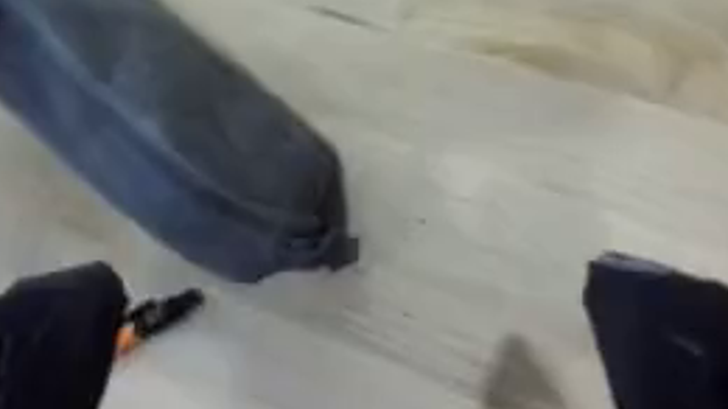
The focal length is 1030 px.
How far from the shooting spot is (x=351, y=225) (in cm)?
44.5

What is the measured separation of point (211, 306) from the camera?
0.460 metres

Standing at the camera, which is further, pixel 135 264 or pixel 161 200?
pixel 135 264

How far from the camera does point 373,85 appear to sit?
0.453m

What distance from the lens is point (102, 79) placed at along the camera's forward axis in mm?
400

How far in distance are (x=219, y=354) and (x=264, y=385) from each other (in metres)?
0.026

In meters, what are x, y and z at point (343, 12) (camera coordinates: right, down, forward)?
(-0.010, -0.087, 0.463)

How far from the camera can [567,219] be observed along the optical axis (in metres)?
0.415

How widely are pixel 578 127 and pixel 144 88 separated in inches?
6.90

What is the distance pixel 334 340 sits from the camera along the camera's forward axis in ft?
1.438

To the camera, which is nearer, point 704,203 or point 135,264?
point 704,203

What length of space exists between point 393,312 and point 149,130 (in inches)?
4.98

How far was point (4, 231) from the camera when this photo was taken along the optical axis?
1.655 ft

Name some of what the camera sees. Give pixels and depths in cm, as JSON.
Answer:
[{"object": "bag", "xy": [144, 102], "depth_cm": 39.8}]

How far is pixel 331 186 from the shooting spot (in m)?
0.443

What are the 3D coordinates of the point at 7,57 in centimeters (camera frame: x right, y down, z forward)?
(-15.1, -6.2, 42.9)

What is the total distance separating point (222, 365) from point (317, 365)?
0.045 meters
